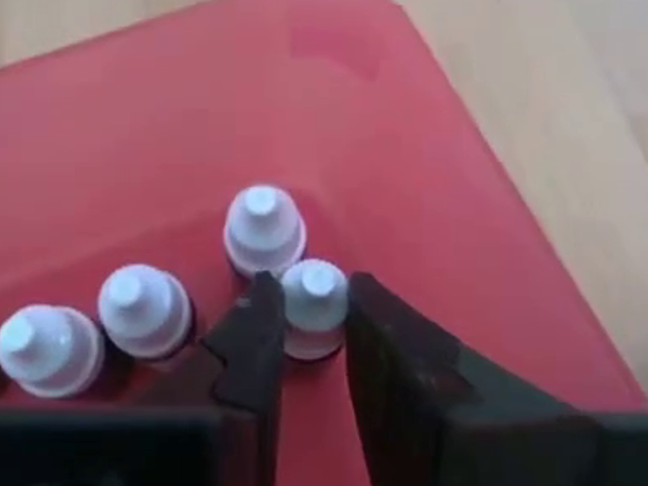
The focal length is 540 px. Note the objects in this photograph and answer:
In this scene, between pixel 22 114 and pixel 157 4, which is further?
pixel 157 4

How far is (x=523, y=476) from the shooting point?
0.046 meters

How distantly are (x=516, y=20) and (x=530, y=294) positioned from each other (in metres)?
0.093

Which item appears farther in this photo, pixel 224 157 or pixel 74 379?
pixel 224 157

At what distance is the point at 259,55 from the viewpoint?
168mm

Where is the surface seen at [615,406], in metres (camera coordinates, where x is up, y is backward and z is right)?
(-0.040, -0.142, 0.070)

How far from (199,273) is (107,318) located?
0.047 metres

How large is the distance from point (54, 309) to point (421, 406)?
6.9 centimetres

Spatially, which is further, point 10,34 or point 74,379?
point 10,34

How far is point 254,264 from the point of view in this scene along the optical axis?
0.107 m

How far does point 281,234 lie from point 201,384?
45 mm

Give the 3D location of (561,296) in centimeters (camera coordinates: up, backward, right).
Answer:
(-1.4, -15.1, 6.2)

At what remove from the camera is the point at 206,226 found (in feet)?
0.480

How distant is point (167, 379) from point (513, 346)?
0.104 m

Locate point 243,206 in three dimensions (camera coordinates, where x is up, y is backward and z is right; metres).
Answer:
(0.007, -0.102, -0.016)

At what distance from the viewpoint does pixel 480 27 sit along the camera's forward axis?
0.593ft

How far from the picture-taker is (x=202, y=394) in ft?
0.202

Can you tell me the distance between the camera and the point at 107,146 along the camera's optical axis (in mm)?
152

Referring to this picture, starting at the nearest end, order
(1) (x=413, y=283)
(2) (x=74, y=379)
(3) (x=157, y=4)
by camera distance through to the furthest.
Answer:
(2) (x=74, y=379), (1) (x=413, y=283), (3) (x=157, y=4)

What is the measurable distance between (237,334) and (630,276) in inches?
4.79

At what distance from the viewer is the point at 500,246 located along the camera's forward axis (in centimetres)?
15.4

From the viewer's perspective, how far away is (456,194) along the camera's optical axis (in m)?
0.158

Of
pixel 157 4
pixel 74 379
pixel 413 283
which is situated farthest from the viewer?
pixel 157 4
